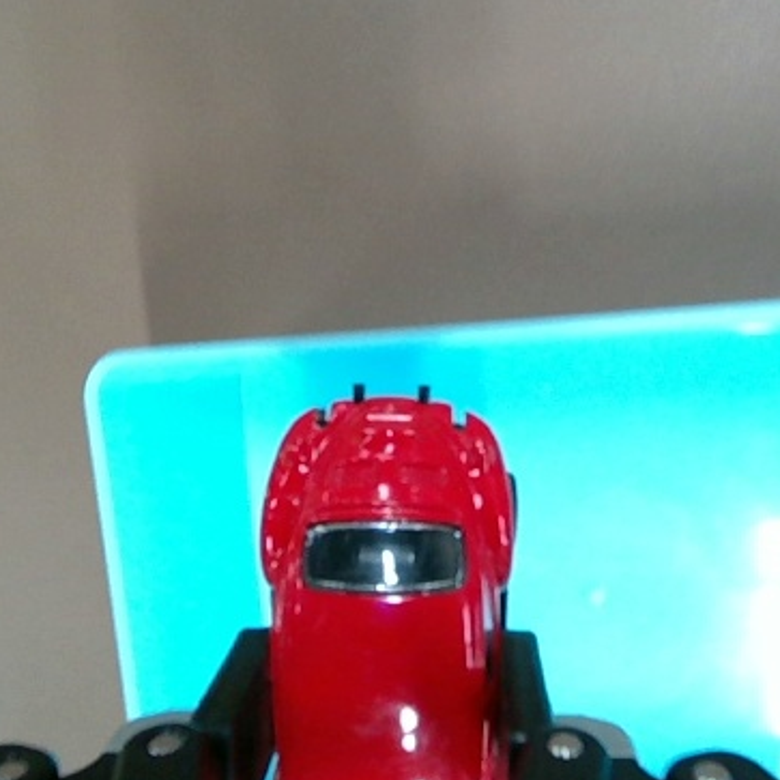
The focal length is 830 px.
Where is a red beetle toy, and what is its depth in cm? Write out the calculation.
Position in the image: (387, 654)
Edges: (269, 638), (503, 638)
Size in pixels = 503 − 269 = 234 px
True size ≈ 4.0 cm
Distance from the camera = focal length × true size / size in pixels = 830 × 4.0 / 234 = 14.2 cm
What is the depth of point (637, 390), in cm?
32.6
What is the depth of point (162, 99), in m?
0.34
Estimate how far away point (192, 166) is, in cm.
34.6
